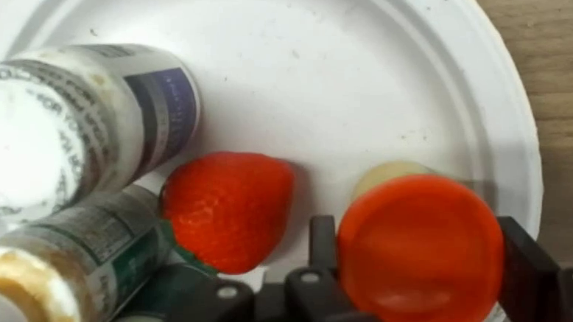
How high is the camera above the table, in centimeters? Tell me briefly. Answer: It's 20.4 cm up.
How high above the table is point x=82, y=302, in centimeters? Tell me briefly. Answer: Its height is 7.2 cm.
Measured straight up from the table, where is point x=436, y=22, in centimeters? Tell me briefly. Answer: Its height is 2.3 cm.
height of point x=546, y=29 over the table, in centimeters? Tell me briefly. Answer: It's 0.0 cm up.
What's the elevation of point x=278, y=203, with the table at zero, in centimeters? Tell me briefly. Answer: Its height is 2.8 cm.
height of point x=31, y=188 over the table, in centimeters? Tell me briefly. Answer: Its height is 8.5 cm.
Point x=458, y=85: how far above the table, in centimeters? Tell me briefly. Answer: Its height is 1.9 cm.
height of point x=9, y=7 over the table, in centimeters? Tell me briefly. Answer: Its height is 1.9 cm.
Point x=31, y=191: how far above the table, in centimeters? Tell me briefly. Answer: Its height is 8.5 cm.
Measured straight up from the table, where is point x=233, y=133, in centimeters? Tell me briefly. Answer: Its height is 0.0 cm.
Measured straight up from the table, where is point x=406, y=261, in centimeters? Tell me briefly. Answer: It's 5.8 cm up.
